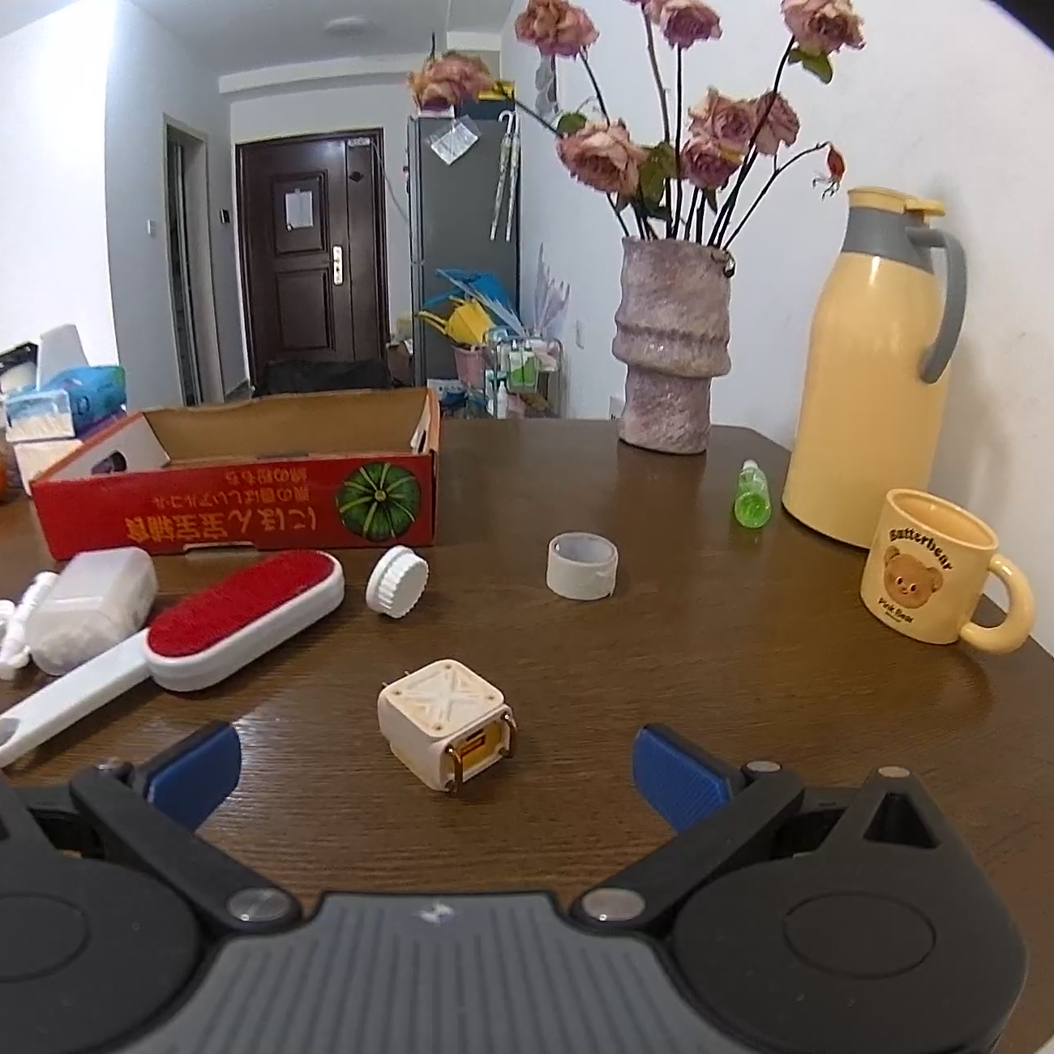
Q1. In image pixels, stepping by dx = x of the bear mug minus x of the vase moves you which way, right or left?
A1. Right

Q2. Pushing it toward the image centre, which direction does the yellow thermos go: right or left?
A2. Left

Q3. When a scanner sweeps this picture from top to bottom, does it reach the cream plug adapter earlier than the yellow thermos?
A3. No

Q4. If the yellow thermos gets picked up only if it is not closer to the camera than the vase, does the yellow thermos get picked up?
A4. No

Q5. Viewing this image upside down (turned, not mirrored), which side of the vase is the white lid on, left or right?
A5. Right

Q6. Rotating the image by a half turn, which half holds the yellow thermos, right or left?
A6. Left

